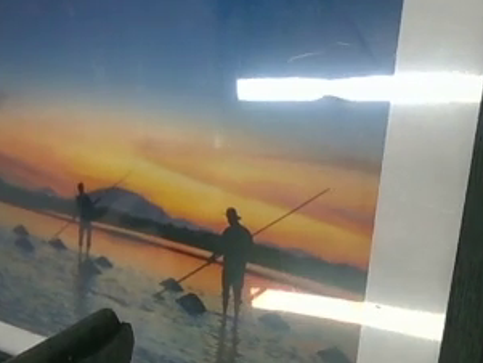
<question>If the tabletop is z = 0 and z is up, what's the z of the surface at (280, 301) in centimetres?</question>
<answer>0.0</answer>
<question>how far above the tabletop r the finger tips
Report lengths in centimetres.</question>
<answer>17.3</answer>
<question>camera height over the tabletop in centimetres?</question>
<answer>30.0</answer>
